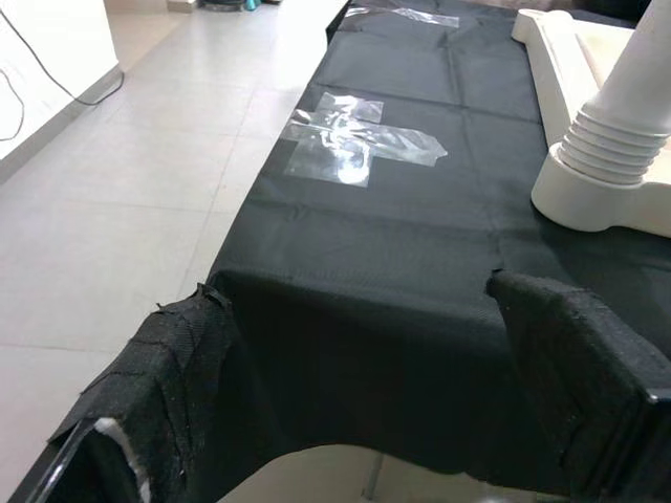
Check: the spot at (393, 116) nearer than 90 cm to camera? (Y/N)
Y

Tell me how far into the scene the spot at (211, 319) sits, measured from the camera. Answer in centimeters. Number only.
8.8

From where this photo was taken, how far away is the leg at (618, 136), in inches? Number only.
9.4

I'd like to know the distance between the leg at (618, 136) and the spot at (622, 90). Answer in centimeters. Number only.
2.5

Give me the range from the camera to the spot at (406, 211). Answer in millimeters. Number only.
277

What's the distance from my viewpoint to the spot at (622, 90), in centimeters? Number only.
23.2

